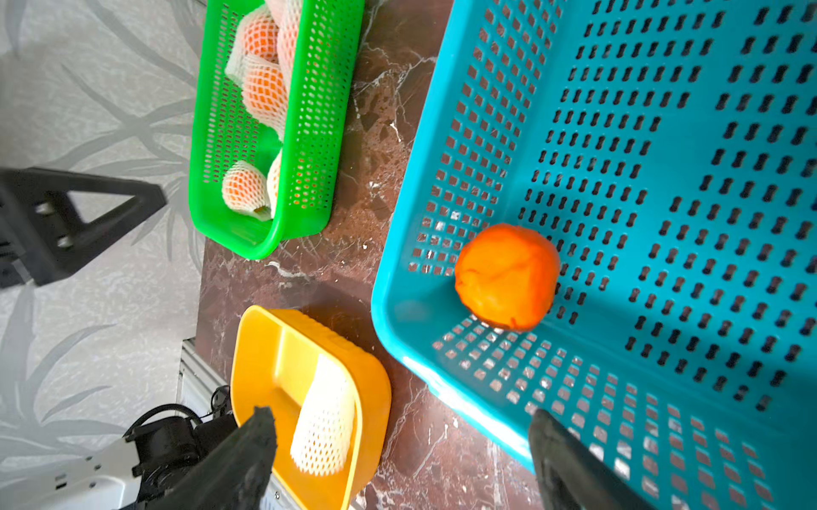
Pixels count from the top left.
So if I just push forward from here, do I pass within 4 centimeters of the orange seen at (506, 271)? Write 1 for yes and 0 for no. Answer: 0
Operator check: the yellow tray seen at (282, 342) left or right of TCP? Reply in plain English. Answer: Left.
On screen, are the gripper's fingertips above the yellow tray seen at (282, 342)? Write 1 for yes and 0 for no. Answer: 0.
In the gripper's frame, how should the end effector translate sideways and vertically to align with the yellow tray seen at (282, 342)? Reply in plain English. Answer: The gripper should go 18 centimeters to the left and 21 centimeters down.
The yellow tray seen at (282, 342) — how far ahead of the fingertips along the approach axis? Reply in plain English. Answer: That'd be 27 centimeters.
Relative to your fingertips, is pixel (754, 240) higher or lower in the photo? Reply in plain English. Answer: In the photo, pixel (754, 240) appears higher than the fingertips.
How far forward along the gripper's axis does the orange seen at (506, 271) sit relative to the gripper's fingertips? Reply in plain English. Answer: Estimated 10 centimeters.
